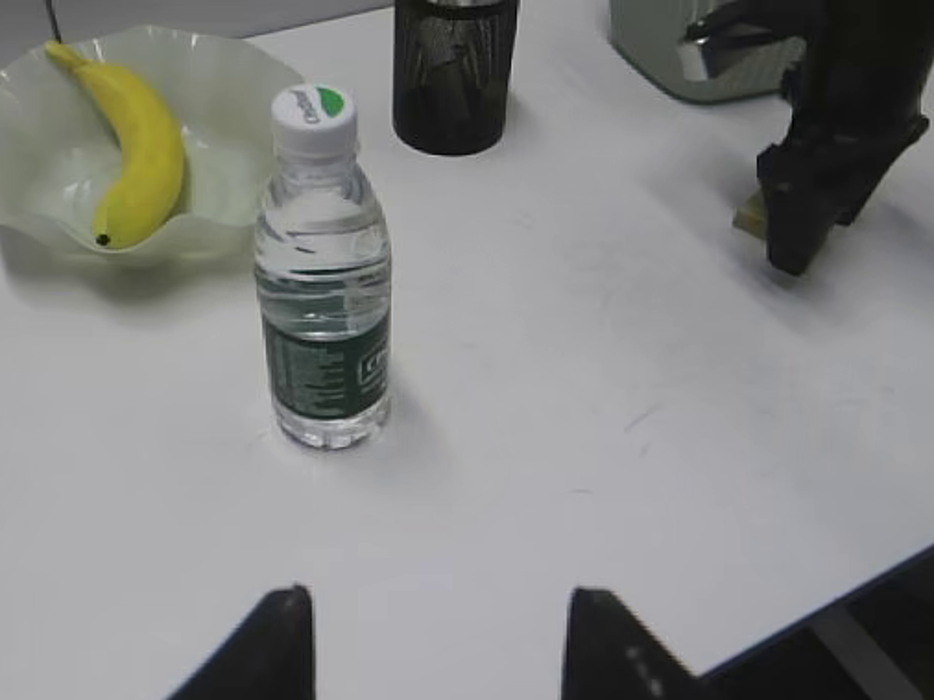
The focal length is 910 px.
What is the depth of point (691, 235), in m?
0.561
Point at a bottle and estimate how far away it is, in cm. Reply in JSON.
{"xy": [325, 259], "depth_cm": 35.8}
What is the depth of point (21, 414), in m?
0.451
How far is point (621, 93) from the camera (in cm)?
66.5
